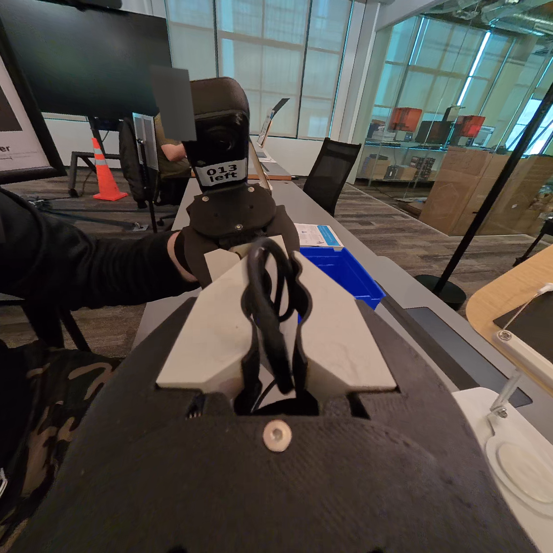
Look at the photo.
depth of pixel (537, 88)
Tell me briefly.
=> 3.75 m.
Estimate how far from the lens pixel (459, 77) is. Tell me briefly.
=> 4.33 m or so.
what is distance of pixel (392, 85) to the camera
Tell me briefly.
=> Approximately 4.28 m.
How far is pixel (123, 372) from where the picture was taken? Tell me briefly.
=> About 0.07 m.
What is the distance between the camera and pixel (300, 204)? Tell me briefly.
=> Close to 1.34 m.
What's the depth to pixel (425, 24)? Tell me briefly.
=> That's 3.86 m.
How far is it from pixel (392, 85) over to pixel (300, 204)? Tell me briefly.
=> About 4.72 m.
